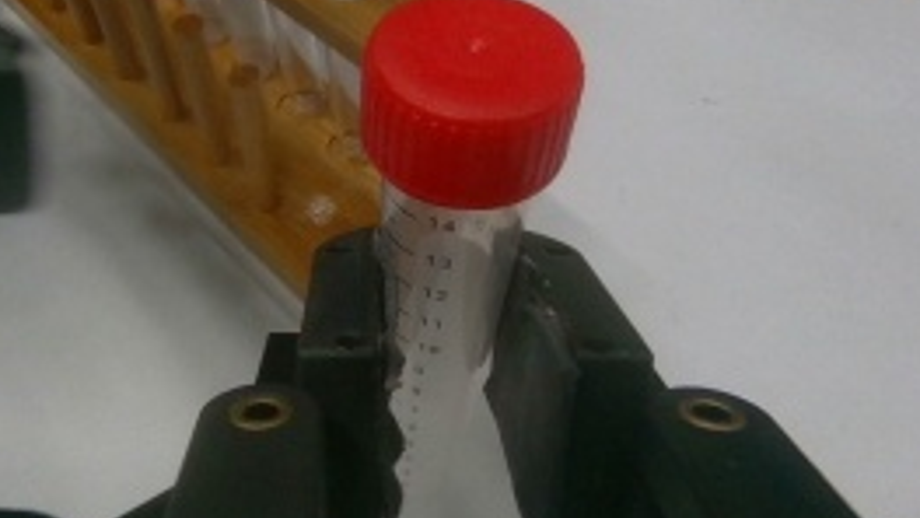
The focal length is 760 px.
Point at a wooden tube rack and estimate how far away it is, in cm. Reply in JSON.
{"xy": [260, 152], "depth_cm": 23.7}
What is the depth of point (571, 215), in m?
0.278
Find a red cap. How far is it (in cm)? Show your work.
Position in the image: (473, 64)
Endpoints: (366, 74), (570, 125)
Apparent size = sqrt((570 - 366)^2 + (125 - 74)^2) = 210 px
Actual size ≈ 1.5 cm
Depth = focal length * actual size / apparent size = 760 * 1.5 / 210 = 5.4 cm
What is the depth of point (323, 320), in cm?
8.1
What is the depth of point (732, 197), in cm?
28.3
